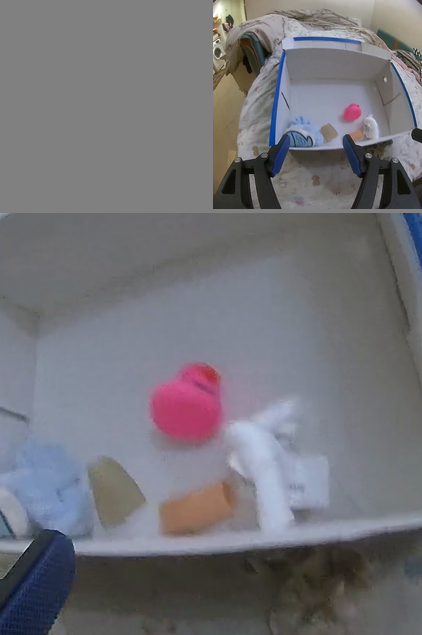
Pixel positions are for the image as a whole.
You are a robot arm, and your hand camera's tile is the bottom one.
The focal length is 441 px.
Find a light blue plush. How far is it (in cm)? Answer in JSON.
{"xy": [31, 495], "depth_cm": 27.4}
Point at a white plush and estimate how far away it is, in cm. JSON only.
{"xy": [271, 469], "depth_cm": 23.0}
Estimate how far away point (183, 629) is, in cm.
24.9
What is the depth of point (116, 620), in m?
0.265
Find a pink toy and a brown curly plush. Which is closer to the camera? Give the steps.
Pink toy: pixel (185, 405), depth ~ 26.2 cm
Brown curly plush: pixel (321, 605), depth ~ 22.4 cm
Compare the depths: 22.4 < 26.2
Closer: brown curly plush
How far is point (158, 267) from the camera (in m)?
0.346
